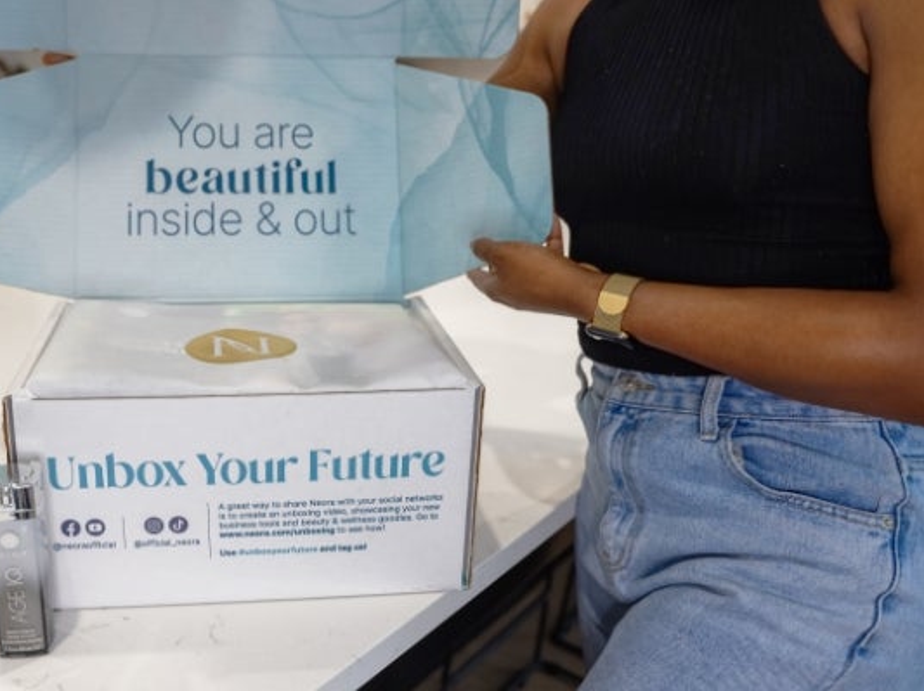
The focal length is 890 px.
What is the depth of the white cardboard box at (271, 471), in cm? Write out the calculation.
Endpoints: (6, 451), (480, 451)
Physical size ~ 34.8 cm
Size in the image = 480 - 6 = 474 px
Distance from the camera = focal length * physical size / size in the image = 890 * 34.8 / 474 = 65.3 cm
